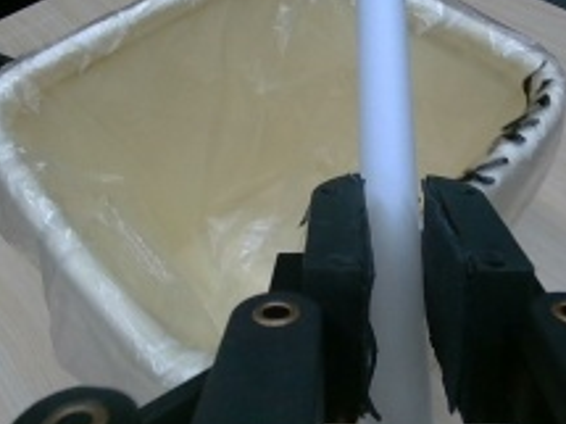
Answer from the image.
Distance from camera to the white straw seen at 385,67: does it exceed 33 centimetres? No
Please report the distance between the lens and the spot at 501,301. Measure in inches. About 2.9 inches
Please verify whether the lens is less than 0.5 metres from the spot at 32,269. Yes
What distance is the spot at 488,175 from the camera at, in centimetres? About 15.4 centimetres
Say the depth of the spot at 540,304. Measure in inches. About 2.8 inches
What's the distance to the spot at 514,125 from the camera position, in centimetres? About 16.6 centimetres
